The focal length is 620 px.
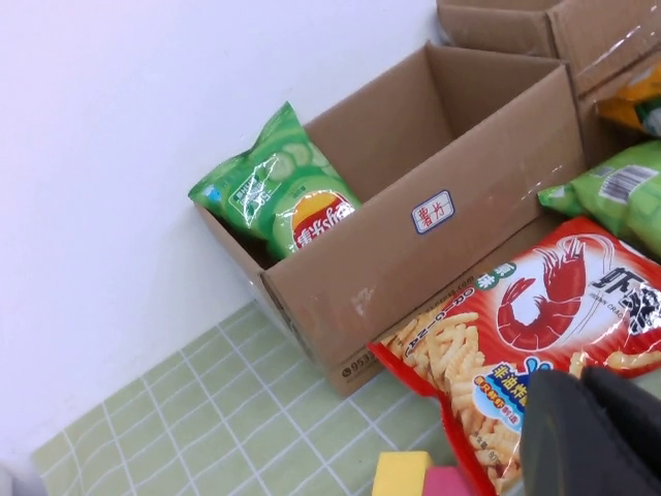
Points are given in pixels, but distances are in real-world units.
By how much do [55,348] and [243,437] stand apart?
232mm

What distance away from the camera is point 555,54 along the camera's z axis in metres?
0.535

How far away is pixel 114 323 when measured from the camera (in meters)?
0.670

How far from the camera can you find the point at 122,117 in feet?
1.904

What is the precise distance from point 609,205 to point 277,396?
0.337 metres

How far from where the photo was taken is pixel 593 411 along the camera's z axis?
93 millimetres

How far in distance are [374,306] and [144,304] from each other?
0.287 meters

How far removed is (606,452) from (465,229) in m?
0.452

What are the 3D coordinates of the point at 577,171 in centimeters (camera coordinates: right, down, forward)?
(22.7, -7.8, 56.9)

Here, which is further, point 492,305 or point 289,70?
point 289,70

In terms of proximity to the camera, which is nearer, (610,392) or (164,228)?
(610,392)

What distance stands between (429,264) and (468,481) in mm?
183

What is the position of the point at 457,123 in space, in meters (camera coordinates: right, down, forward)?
(0.146, -0.151, 0.706)

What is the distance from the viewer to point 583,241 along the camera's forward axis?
1.566ft

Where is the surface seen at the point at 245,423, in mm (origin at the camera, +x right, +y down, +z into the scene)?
(-76, 155, 582)

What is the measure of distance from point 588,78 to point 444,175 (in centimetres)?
16.8

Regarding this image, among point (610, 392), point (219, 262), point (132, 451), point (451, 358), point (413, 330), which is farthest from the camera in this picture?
point (219, 262)

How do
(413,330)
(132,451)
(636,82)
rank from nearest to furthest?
1. (413,330)
2. (636,82)
3. (132,451)

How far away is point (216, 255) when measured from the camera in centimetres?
68.7

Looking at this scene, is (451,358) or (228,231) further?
(228,231)

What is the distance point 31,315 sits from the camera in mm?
625

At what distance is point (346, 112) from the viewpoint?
2.166 feet

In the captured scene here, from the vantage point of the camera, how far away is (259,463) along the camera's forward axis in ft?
1.757
